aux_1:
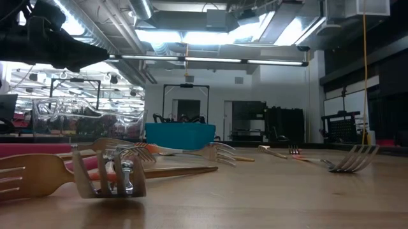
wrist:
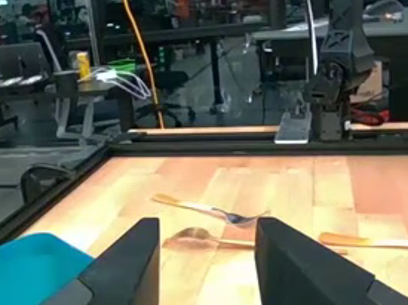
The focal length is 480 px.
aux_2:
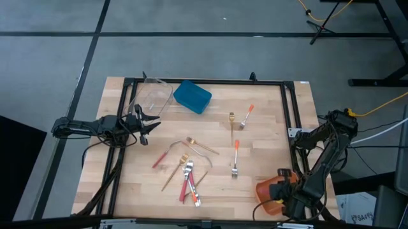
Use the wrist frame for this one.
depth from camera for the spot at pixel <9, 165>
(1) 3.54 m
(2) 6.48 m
1
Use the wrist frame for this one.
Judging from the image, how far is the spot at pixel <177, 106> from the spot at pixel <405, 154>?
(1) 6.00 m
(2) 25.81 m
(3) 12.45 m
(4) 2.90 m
4
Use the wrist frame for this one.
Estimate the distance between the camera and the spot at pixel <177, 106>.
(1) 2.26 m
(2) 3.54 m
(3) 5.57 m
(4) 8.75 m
2
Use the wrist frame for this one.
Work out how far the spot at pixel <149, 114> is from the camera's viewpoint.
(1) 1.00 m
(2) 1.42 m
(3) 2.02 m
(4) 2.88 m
4
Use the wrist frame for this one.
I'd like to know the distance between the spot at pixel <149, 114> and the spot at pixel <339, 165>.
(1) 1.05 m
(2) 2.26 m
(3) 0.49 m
2
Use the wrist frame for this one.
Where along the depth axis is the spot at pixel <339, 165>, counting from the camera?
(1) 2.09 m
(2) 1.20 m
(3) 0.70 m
3
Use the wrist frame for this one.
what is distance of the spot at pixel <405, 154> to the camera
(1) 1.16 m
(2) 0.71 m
2
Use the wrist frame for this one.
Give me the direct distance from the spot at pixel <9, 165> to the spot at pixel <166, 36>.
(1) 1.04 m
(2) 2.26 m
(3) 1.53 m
3
